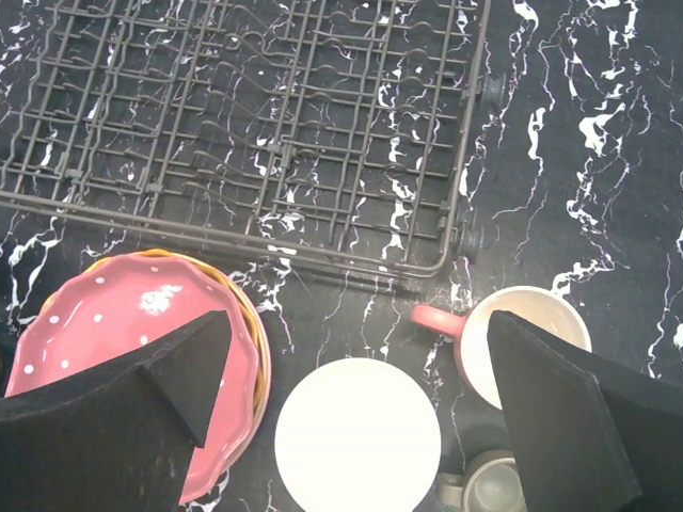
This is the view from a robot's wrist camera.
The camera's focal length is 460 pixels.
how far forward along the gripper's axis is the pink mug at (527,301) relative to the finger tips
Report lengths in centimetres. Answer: It's 9.5 cm.
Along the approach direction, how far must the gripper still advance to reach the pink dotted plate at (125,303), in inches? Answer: 5.3 in forward.
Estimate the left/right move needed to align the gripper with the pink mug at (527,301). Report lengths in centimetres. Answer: About 11.3 cm right, I think.
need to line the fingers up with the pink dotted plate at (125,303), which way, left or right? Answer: Left!
